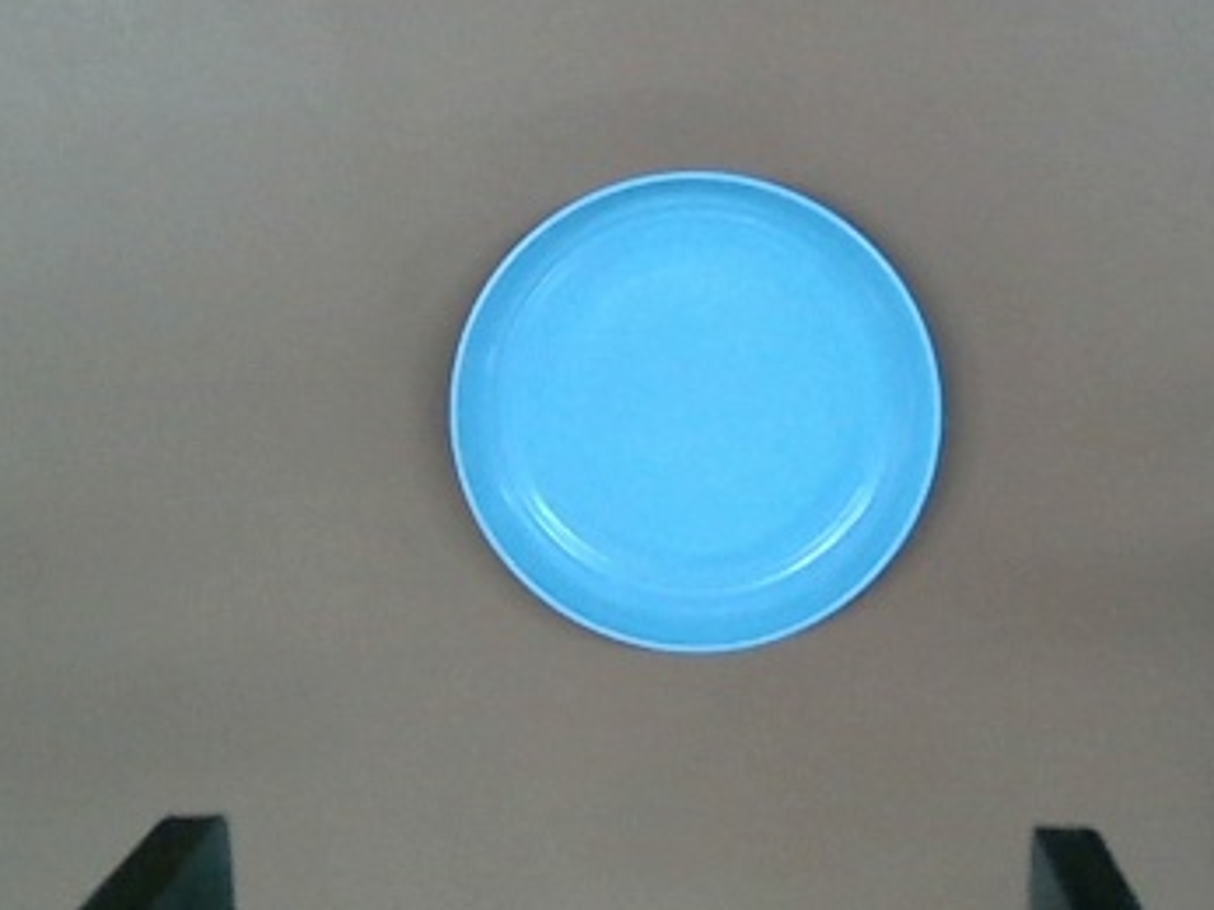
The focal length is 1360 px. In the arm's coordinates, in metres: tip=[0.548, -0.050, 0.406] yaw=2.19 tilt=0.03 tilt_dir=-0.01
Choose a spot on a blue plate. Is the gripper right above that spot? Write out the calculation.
Blue plate: at (697, 379)
Where the gripper would land: (716, 373)
Gap right in the image ≈ -0.008 m
Gap up in the image ≈ -0.002 m
Image right, in the arm's axes = (cos(yaw), sin(yaw)) = (cos(2.19), sin(2.19)) = (-0.580, 0.814)
Image up, in the arm's axes = (-sin(yaw), cos(yaw)) = (-0.814, -0.580)
Move = gap right × image right + gap up × image up = -0.008 × (-0.580, 0.814) + (-0.002) × (-0.814, -0.580) = (0.006, -0.005) m
New position = tip + move = (0.548, -0.050) + (0.006, -0.005) = (0.554, -0.055) m
Length of the move = √(0.006² + (-0.005)²) = 0.008 m
Lined up (within 0.02 m)? 0.008 < 0.02, so yes
